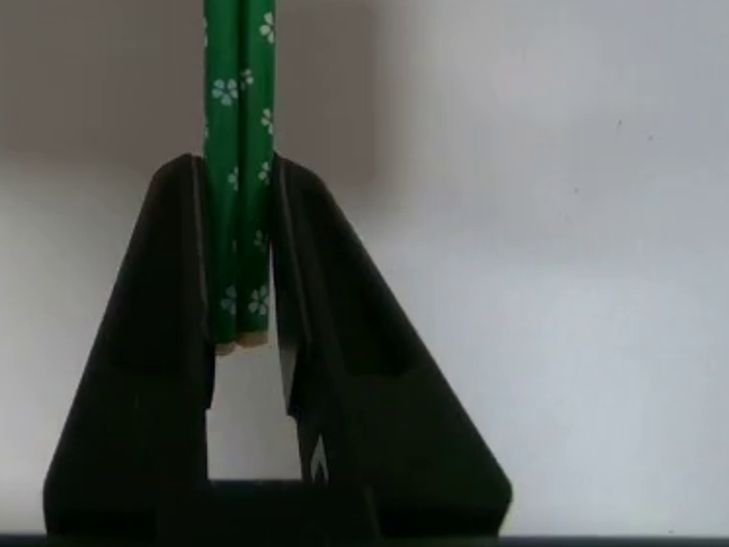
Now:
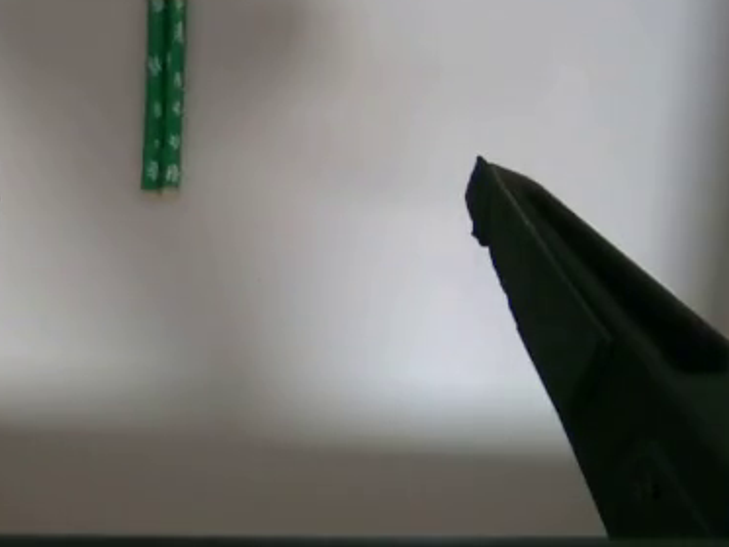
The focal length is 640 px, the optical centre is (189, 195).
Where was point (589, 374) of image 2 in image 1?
on the gripper
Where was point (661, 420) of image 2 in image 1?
on the gripper
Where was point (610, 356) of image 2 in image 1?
on the gripper
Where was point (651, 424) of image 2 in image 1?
on the gripper
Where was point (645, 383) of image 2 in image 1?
on the gripper
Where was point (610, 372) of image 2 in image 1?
on the gripper
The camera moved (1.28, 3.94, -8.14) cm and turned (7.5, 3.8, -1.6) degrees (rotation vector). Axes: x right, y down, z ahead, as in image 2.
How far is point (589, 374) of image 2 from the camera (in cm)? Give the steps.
Match in image 1: it moves with the camera, so can't triangulate
Depth by eye ≈ 8.8 cm
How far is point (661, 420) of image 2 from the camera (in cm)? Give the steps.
Match in image 1: it moves with the camera, so can't triangulate
Depth by eye ≈ 7.5 cm
